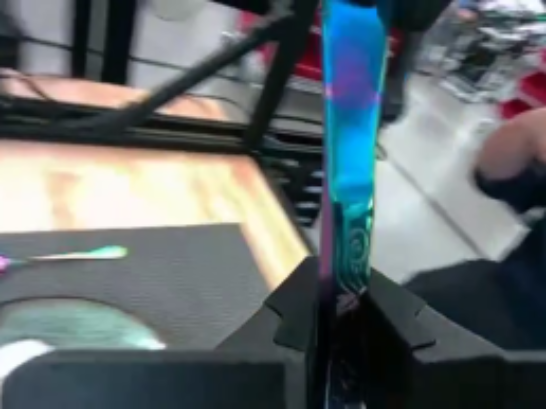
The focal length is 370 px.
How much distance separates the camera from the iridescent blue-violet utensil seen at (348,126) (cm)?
7.0
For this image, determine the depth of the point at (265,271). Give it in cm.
45.5
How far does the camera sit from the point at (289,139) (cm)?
69.6
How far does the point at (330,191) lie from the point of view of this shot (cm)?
7.3
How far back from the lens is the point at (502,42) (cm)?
318.5
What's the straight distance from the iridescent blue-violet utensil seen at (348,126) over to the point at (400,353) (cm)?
4.2
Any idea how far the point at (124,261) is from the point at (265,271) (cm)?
15.9
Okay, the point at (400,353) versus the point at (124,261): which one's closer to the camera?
point at (400,353)
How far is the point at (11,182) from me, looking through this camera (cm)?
42.7
